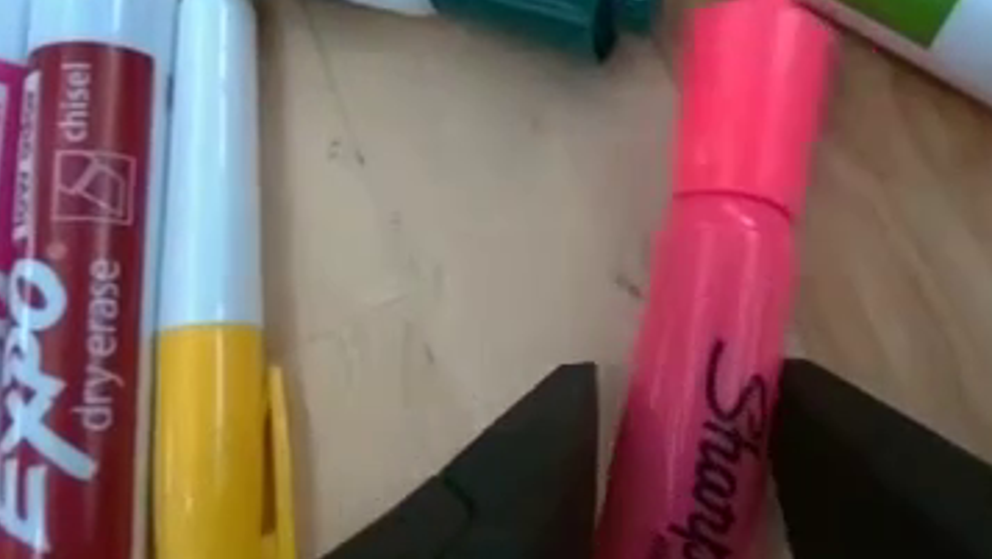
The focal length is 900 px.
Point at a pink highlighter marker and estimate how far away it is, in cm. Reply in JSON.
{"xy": [690, 463], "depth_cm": 9.5}
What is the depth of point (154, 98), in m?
0.12
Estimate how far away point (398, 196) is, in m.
0.12
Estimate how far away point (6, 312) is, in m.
0.11
